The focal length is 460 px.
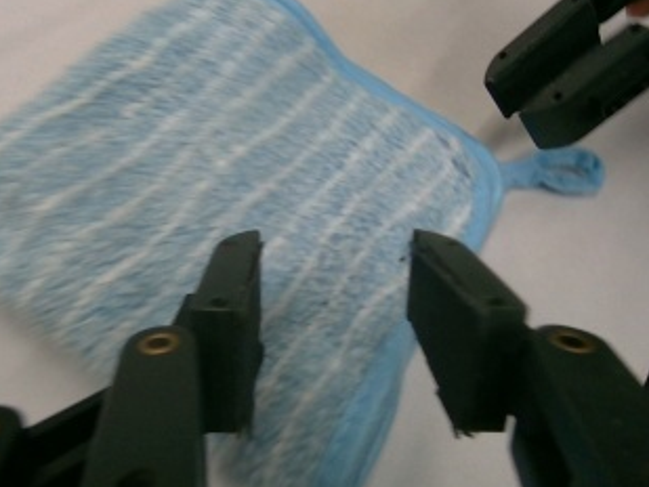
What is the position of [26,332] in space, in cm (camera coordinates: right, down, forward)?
(-8.8, 2.6, 12.7)

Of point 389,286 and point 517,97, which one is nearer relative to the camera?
point 389,286

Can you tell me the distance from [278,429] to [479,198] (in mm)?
108

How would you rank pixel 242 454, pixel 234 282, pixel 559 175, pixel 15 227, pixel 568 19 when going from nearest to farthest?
1. pixel 234 282
2. pixel 242 454
3. pixel 15 227
4. pixel 568 19
5. pixel 559 175

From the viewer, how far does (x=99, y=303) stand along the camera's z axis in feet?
0.426

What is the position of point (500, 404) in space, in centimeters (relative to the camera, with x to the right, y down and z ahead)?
(2.8, 2.6, 7.6)

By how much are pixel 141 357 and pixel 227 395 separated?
0.64 inches

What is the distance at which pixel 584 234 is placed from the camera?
0.568 ft

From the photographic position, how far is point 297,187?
0.163 m

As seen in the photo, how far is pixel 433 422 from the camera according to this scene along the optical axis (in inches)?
5.27

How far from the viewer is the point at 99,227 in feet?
0.462

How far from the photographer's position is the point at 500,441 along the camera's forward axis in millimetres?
134

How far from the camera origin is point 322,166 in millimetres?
169

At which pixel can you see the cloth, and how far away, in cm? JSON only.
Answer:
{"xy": [190, 168], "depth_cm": 15.9}

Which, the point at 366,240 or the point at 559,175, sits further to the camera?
the point at 559,175

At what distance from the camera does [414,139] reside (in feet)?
0.596

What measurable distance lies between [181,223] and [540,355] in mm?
115

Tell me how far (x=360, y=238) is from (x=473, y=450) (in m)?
0.071
